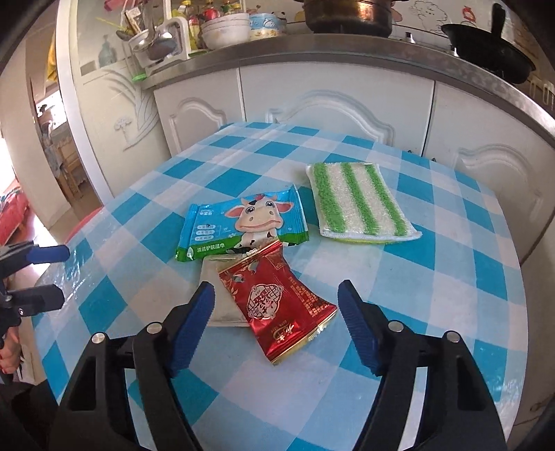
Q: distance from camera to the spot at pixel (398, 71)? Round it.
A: about 25 cm
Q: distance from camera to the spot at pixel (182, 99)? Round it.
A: about 52 cm
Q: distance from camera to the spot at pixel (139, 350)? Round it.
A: about 6 cm
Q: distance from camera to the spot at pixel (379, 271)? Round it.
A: about 17 cm
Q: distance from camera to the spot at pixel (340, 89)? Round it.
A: about 33 cm
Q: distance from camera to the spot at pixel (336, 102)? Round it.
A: about 35 cm
